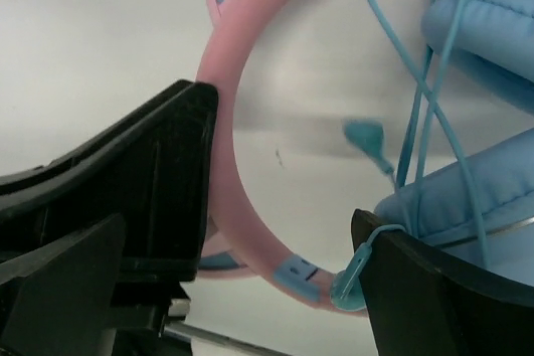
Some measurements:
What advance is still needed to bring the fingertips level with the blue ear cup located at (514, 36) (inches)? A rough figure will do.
About 1 inch.
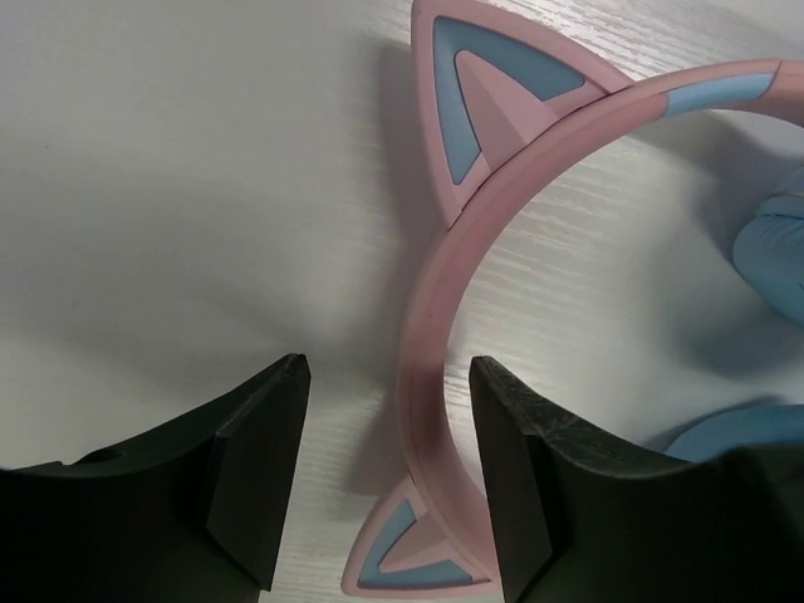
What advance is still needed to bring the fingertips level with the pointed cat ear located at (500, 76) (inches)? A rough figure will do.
About 1 inch.
